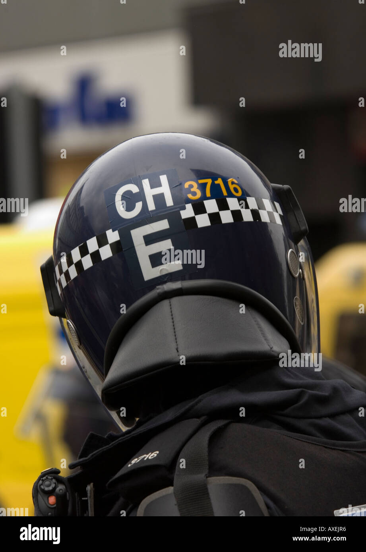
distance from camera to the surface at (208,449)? 100.2 centimetres or so.
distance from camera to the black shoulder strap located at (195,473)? 97.4 centimetres or so.
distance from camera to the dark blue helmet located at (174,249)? 111.9 centimetres or so.
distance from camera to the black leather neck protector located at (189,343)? 105.8 centimetres or so.
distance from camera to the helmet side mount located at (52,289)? 123.8 centimetres or so.
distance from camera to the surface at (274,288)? 114.3 centimetres or so.
